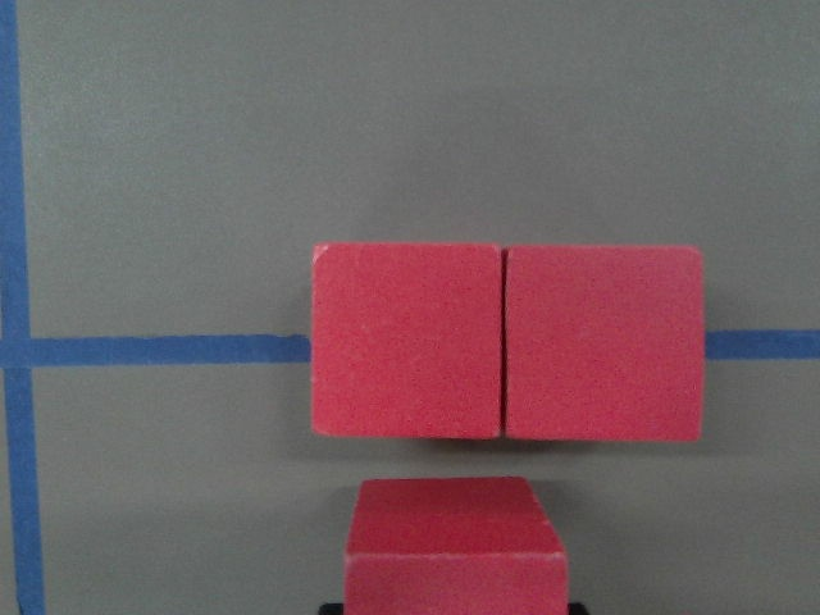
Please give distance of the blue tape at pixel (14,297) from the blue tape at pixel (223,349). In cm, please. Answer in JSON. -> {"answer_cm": 7}
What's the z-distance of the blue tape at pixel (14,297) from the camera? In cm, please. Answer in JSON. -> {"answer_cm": 21}
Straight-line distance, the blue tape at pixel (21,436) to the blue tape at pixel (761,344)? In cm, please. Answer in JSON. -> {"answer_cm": 26}
